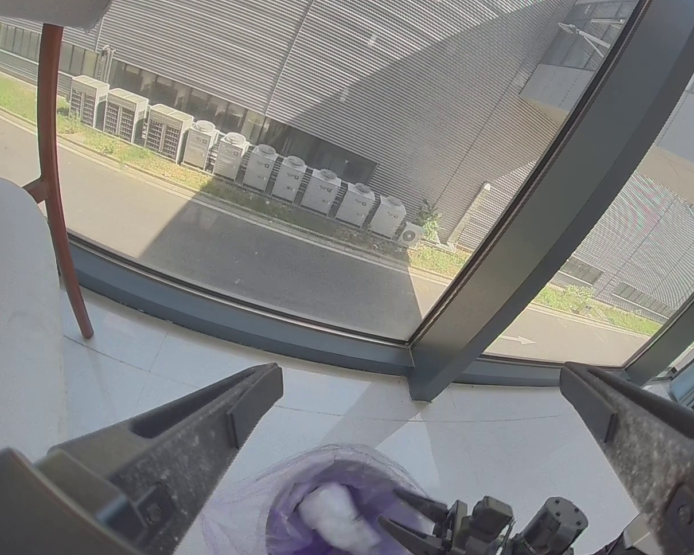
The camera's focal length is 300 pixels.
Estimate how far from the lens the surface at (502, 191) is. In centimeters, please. Depth: 55.7 centimeters.
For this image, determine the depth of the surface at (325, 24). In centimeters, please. I'd say 40.4 centimeters.
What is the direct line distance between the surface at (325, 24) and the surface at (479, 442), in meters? Around 1.035 meters.
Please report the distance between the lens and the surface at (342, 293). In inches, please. Roughly 29.6 inches.
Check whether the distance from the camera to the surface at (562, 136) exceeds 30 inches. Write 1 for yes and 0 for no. 0
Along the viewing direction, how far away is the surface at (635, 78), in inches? 10.8 inches.
